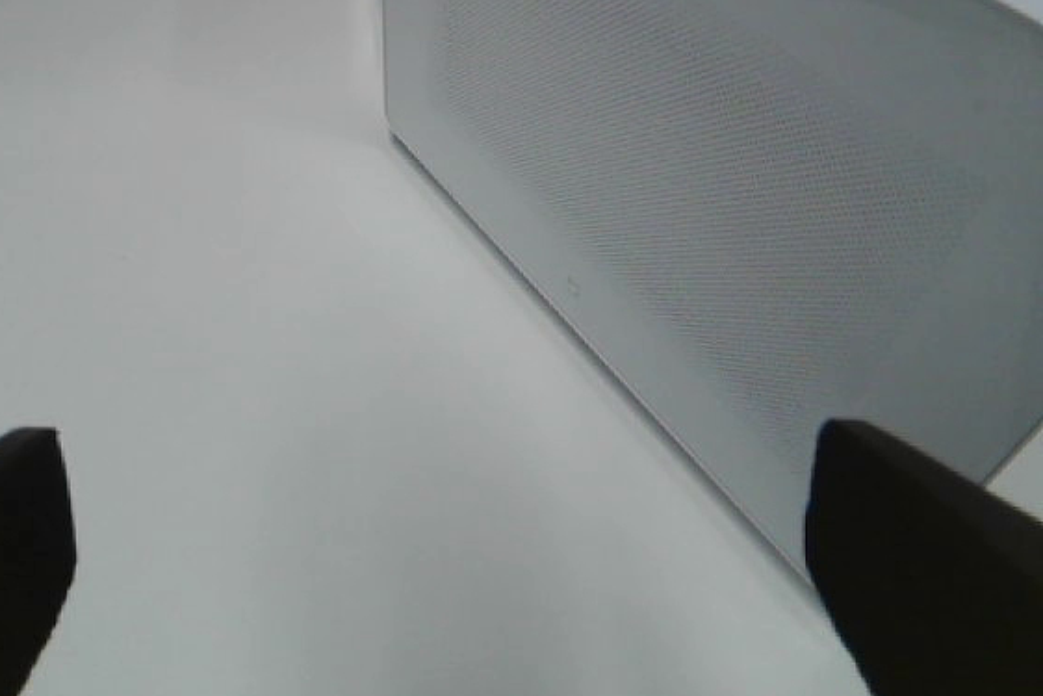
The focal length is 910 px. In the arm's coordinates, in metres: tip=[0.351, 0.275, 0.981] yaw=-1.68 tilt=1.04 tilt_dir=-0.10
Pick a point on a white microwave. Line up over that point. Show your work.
White microwave: pixel (722, 84)
Going straight down, the gripper lands: below the picture
Error right in the picture ≈ 0.089 m
Error up in the picture ≈ 0.172 m
Picture right, in the arm's axes = (cos(yaw), sin(yaw)) = (cos(-1.68), sin(-1.68)) = (-0.109, -0.994)
Picture up, in the arm's axes = (-sin(yaw), cos(yaw)) = (0.994, -0.109)
Move = error right * picture right + error up * picture up = 0.089 * (-0.109, -0.994) + 0.172 * (0.994, -0.109) = (0.161, -0.107) m
Target = tip + move = (0.351, 0.275) + (0.161, -0.107) = (0.512, 0.168) m
Length of the move = sqrt(0.161^2 + (-0.107)^2) = 0.193 m
Lined up before moving (within 0.02 m)? 0.193 >= 0.02, so no
